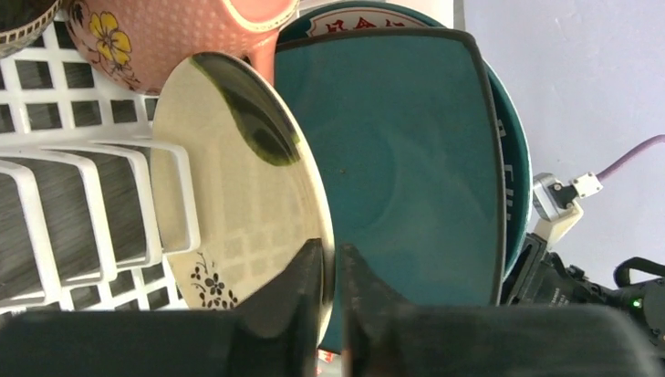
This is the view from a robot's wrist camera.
(1) The surface at (x=152, y=14) or the surface at (x=423, y=146), farther from camera?
Solution: the surface at (x=423, y=146)
(2) Depth to the teal plate @ (x=404, y=161), please.
Solution: ~7.9 inches
(3) Depth estimate for the surface at (x=243, y=29), please.
Solution: ~6.5 inches
(4) What's the distance to the surface at (x=516, y=222) from the camera position?
Solution: ~7.3 inches
(5) In this picture, how far from the camera is the surface at (x=322, y=100)?
Solution: ~8.6 inches
